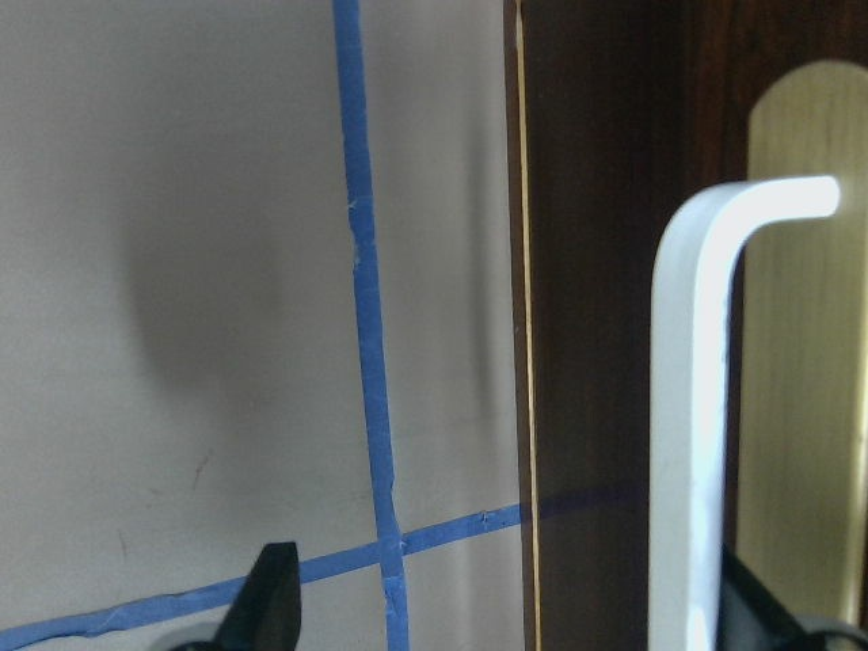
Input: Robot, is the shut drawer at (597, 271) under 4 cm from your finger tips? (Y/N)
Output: N
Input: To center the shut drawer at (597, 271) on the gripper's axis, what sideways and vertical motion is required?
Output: 4.1 cm right; 7.0 cm up
